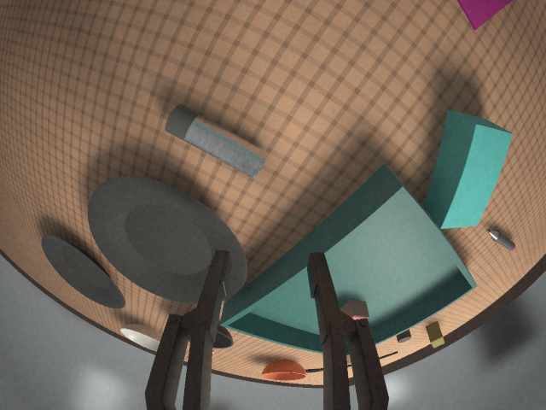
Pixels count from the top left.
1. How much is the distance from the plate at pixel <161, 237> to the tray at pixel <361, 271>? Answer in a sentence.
That's roughly 216 millimetres.
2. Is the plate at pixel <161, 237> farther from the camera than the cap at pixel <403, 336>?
nope
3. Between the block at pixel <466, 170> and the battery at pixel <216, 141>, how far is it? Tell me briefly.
Looks like 175 millimetres.
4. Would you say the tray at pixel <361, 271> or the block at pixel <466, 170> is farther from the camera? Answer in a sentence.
The tray is the more distant one.
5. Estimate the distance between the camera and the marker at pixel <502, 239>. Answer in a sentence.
It's about 186 millimetres away.
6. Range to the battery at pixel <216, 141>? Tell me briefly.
Looks like 136 millimetres.
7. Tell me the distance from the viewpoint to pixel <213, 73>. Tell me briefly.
About 128 millimetres.
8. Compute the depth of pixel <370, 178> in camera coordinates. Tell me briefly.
Maybe 166 millimetres.
